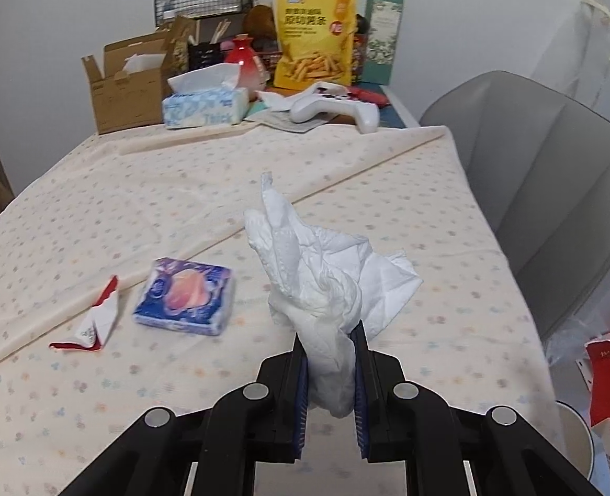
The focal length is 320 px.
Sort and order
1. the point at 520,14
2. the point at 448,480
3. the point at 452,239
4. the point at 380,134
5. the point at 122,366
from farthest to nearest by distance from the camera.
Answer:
the point at 520,14
the point at 380,134
the point at 452,239
the point at 122,366
the point at 448,480

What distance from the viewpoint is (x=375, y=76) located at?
0.82 meters

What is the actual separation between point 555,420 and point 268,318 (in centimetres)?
23.9

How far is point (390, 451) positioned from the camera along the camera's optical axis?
0.209 feet

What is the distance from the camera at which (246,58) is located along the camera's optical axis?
57.8 centimetres

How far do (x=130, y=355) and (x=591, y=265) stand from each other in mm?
574

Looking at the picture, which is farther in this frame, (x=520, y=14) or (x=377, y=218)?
(x=520, y=14)

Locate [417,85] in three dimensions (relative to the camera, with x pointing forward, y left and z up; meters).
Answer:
(0.877, -0.345, 0.513)

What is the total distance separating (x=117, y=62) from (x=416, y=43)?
0.81 meters

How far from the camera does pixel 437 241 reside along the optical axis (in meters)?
0.31

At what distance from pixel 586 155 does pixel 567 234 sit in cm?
14.8

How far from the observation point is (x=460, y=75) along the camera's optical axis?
83.7 cm

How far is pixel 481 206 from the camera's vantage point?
0.59m

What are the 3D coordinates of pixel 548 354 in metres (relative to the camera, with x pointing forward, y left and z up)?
(0.752, -0.753, -0.336)

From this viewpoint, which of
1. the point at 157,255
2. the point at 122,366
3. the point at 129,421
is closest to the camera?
the point at 129,421

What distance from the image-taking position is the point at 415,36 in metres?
0.78

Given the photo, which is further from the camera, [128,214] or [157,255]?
[128,214]

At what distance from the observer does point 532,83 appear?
479 mm

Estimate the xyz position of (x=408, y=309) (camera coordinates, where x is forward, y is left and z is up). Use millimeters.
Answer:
(245, -83, -49)

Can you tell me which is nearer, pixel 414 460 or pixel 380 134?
pixel 414 460

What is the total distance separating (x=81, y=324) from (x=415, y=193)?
1.259ft

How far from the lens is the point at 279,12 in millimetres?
617

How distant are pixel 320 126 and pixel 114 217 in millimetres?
356
